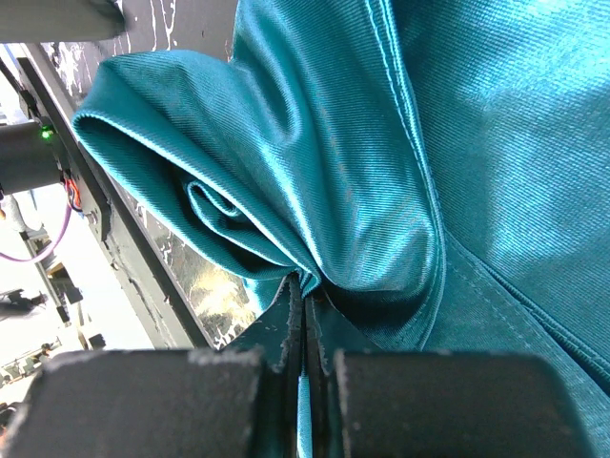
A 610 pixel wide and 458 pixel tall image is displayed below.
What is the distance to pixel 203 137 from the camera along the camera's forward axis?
108mm

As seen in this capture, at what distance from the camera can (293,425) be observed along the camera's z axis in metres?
0.062

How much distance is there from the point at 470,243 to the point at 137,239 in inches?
11.75

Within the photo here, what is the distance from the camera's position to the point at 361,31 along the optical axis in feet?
0.305

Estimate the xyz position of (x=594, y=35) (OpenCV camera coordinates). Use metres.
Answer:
(0.051, -0.036, 0.067)

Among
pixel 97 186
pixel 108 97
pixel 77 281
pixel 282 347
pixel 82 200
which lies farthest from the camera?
pixel 77 281

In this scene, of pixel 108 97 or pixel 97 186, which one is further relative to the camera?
pixel 97 186

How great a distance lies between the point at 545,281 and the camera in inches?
3.44

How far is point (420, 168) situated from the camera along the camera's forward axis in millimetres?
97

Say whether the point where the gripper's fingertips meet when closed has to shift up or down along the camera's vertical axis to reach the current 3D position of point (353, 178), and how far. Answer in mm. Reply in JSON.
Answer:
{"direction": "up", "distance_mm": 35}

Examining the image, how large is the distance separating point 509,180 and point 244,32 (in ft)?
0.290

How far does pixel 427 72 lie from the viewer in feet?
0.297

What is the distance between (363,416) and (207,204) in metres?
0.098

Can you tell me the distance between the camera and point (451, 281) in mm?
104

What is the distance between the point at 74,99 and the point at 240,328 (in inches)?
9.86

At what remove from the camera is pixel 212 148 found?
0.109 meters

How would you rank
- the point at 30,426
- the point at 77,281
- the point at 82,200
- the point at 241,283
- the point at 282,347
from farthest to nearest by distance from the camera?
the point at 77,281 → the point at 82,200 → the point at 241,283 → the point at 282,347 → the point at 30,426

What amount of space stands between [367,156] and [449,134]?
2.2 centimetres

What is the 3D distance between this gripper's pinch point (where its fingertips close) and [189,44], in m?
0.114

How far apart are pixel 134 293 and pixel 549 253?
377mm

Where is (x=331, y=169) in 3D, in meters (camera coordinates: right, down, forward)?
(0.006, -0.019, 0.109)

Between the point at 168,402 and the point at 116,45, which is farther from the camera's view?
the point at 116,45

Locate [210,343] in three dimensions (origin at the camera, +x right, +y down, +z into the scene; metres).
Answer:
(-0.075, 0.084, 0.283)

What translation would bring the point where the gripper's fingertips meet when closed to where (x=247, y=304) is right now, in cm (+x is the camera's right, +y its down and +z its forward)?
(-3.3, 2.1, 6.0)

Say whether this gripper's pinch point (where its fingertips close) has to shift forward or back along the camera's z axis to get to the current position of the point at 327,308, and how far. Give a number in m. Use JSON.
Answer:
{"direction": "back", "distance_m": 0.046}

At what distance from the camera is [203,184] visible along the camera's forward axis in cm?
11.3

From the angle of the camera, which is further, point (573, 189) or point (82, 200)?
point (82, 200)
